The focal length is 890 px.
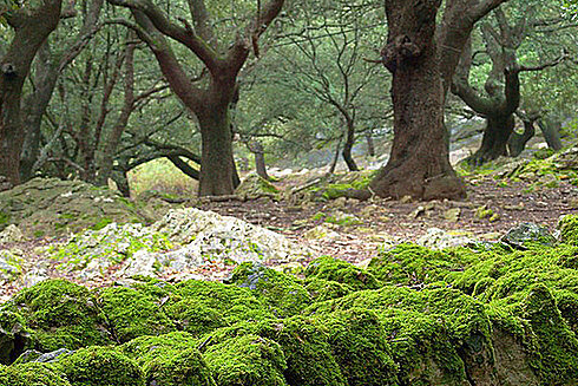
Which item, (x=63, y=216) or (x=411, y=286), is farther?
(x=63, y=216)

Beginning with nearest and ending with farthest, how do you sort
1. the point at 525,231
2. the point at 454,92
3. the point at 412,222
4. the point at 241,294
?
the point at 241,294
the point at 525,231
the point at 412,222
the point at 454,92

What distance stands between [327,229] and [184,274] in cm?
278

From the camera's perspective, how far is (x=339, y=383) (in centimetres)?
317

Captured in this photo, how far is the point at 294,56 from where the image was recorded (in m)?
25.1

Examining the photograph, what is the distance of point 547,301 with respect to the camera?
3.87 meters

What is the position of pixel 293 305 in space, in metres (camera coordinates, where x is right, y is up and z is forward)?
(0.02, -0.53, 4.23)

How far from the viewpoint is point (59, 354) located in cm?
316

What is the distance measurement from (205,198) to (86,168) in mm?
7089

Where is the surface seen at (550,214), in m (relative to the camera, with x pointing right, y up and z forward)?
(3.16, -0.25, 10.53)

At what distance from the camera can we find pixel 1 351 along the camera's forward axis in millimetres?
3409

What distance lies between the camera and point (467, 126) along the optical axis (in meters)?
31.6

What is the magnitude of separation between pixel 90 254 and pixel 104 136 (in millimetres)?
14851

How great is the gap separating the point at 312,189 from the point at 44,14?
4.92m

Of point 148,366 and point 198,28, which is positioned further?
point 198,28

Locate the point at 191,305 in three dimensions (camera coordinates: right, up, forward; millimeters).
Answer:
(-426, -500, 4025)

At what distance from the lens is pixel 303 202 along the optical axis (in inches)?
529

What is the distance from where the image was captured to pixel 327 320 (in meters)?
3.38

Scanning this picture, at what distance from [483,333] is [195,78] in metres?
14.9

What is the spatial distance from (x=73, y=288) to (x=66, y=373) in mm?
1034

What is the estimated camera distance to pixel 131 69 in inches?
809

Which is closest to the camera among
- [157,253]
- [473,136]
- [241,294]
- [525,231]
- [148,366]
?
[148,366]

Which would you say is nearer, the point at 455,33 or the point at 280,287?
the point at 280,287
